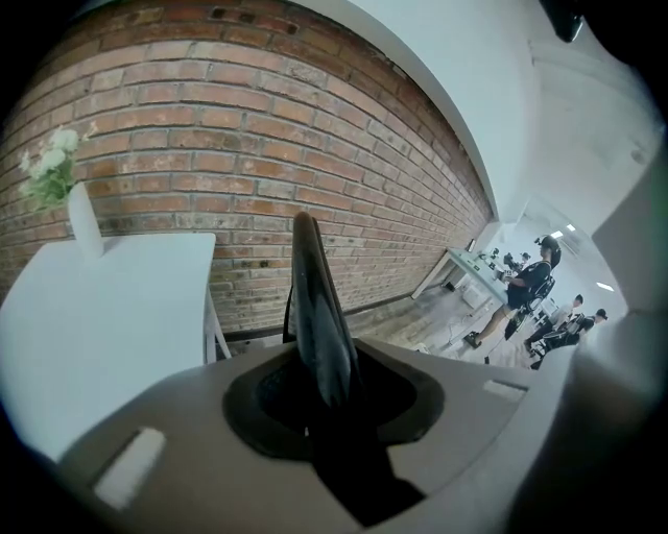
Is pixel [278, 288] set back farther from the camera than pixel [442, 218]? Return a boolean.
=> False
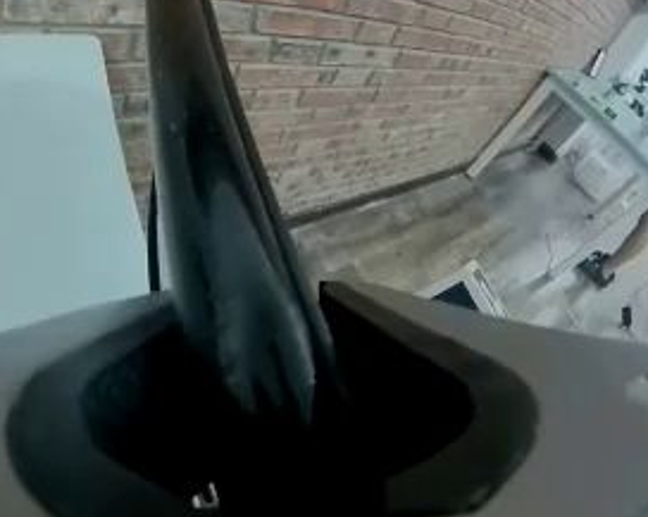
Is pixel [22, 301] set back farther from the camera than pixel [268, 158]? Return a boolean.
=> False
